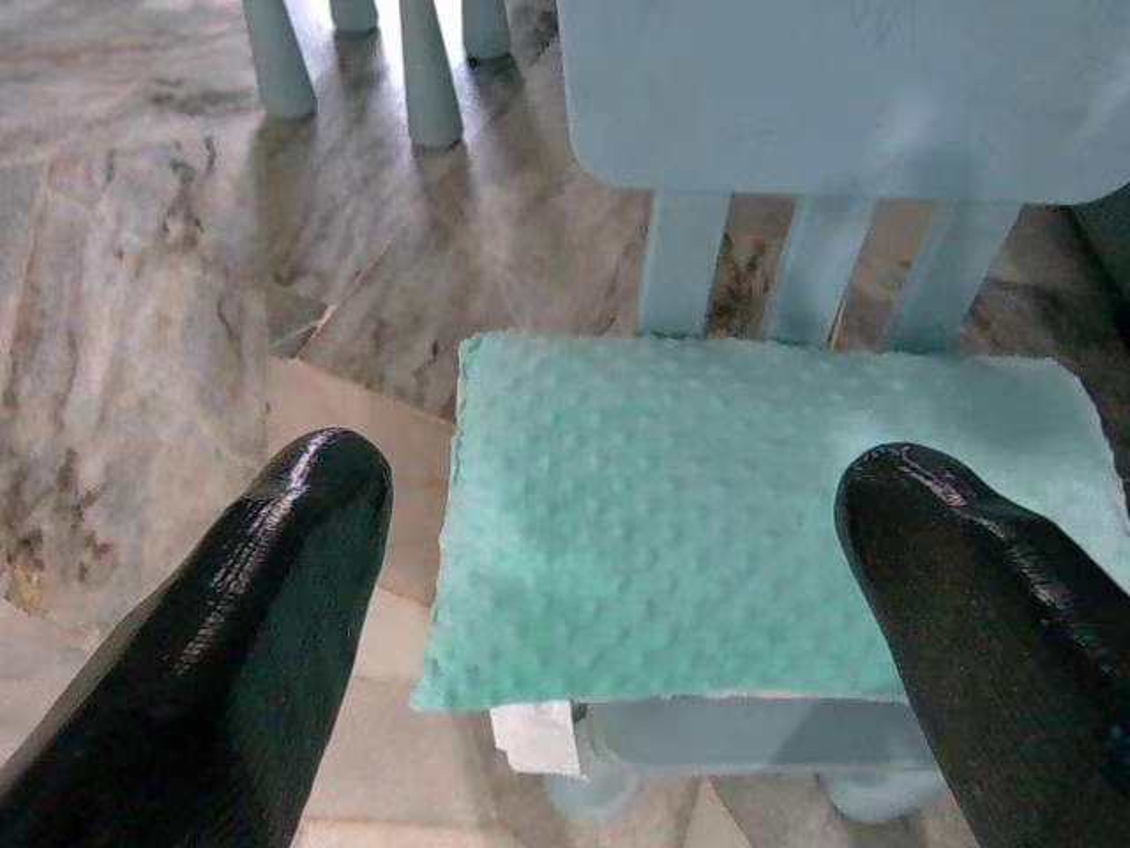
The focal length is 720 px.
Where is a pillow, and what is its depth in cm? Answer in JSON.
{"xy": [760, 529], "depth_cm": 40.3}
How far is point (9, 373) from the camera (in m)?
0.862
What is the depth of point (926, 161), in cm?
40.7
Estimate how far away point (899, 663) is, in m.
0.091
